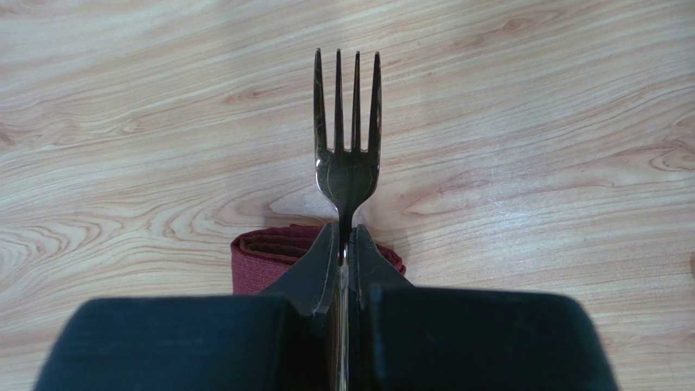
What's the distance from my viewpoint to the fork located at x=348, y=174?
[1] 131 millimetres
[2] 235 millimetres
1
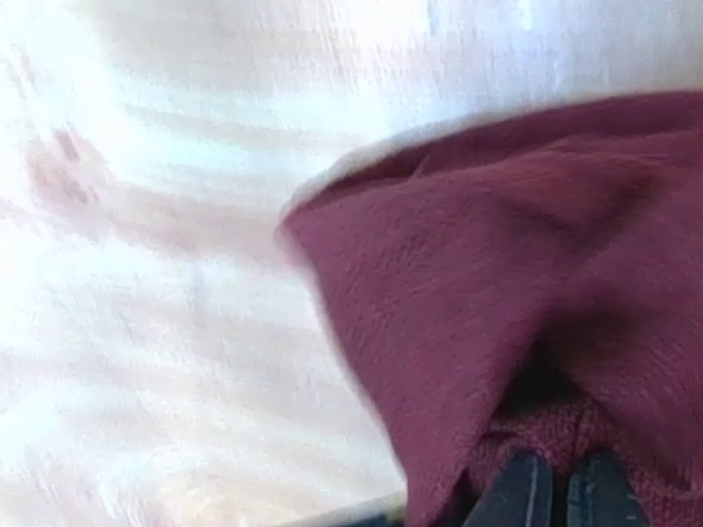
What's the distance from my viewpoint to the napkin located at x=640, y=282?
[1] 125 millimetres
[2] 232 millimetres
1
